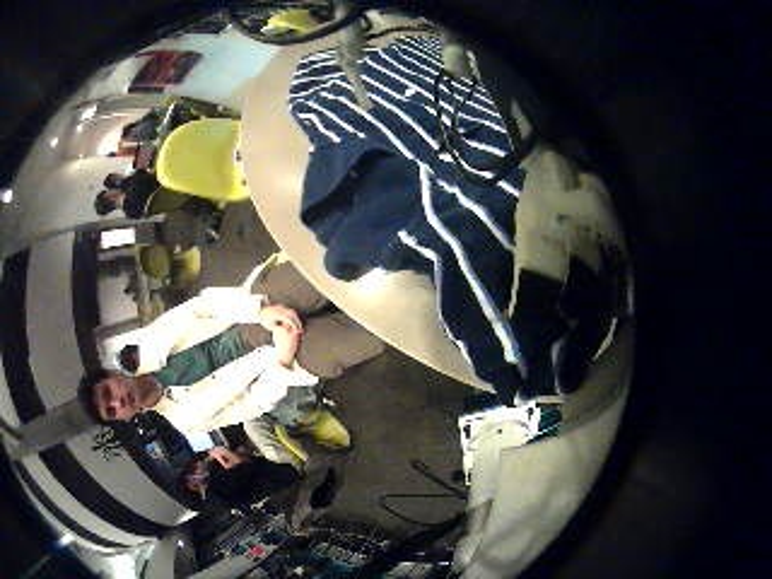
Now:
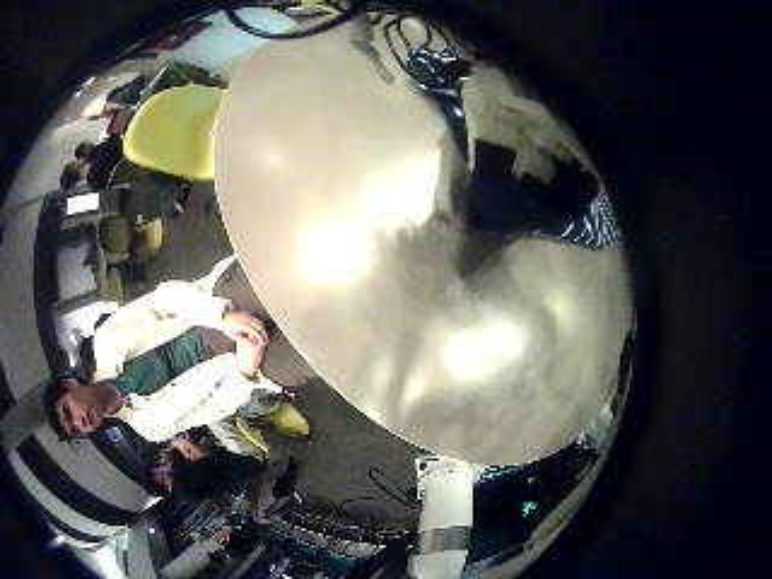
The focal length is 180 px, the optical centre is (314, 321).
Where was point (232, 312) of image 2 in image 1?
[268, 305]
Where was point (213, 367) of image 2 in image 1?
[251, 360]
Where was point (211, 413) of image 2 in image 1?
[248, 408]
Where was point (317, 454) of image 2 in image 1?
[357, 466]
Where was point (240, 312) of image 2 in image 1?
[275, 304]
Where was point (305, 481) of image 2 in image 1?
[343, 493]
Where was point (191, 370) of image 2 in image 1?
[231, 363]
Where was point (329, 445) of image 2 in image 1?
[369, 457]
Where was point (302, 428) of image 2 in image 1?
[343, 438]
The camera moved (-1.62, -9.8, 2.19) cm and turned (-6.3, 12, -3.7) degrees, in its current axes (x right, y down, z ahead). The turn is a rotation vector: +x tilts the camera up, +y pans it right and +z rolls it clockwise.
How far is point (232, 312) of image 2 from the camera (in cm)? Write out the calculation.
Match in image 1: (268, 305)
Lens distortion: small
Corrected for the turn = (268, 305) rotated by (6.3, -12, 3.7) degrees = (226, 278)
Parallax in y = 278 - 312 = -34 px
Pixels from centre = 278 - 321 = -43 px
Depth = (focal length * move down - pixels from centre * move ahead) / parallax = (180 * (-9.8) - (-43) * 2.19) / (-34) = (-1764 - (-94.17)) / (-34) = -1669.83 / (-34) = 49.1 cm
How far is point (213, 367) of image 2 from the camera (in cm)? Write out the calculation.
Match in image 1: (251, 360)
Lens distortion: too large to triangulate
Depth ≈ 53.5 cm
